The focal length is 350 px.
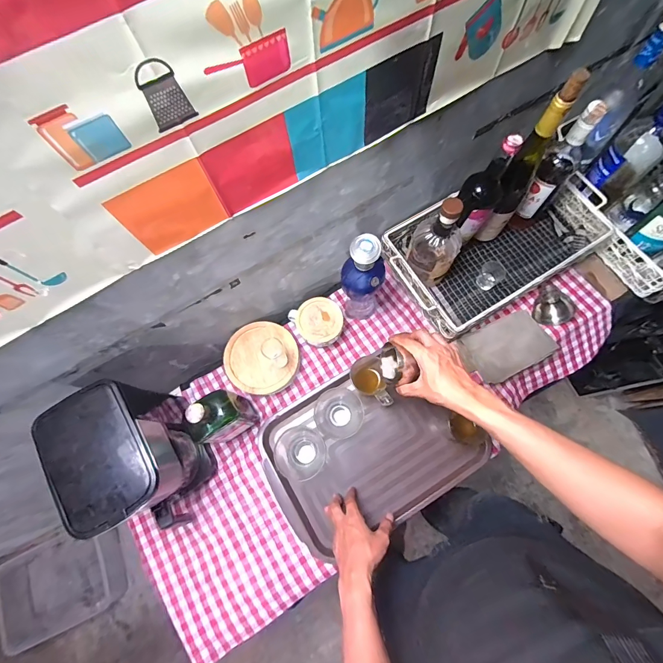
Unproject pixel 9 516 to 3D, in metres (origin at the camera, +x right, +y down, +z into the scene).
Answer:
(-0.845, 0.487, 0.908)

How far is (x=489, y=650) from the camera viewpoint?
287 mm

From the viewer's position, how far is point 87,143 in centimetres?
29.9

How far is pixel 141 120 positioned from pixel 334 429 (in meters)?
0.585

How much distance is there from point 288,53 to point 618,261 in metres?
0.766

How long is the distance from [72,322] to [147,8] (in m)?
0.383

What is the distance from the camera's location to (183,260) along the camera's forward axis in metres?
0.481

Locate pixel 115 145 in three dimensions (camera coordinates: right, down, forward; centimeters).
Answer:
(-19.5, -16.8, 31.2)

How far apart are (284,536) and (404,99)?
2.475ft

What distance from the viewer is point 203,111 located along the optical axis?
1.078 ft

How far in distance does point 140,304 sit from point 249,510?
446 mm

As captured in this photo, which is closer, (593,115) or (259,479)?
(593,115)

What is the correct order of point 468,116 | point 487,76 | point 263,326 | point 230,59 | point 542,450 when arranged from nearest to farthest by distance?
1. point 230,59
2. point 542,450
3. point 487,76
4. point 468,116
5. point 263,326

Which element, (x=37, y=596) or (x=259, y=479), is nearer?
(x=259, y=479)

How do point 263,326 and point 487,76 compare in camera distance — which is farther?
point 263,326

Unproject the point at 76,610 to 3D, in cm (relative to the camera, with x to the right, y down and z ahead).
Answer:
(-91.0, 99.6, 123.2)

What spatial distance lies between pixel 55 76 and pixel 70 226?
147mm

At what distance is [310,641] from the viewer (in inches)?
46.77

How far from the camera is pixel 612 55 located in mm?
634

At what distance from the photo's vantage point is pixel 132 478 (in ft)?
1.596

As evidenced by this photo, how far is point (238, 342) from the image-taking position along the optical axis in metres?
0.730

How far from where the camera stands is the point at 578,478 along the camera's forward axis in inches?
15.78

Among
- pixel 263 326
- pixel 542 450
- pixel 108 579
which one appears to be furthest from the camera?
pixel 108 579
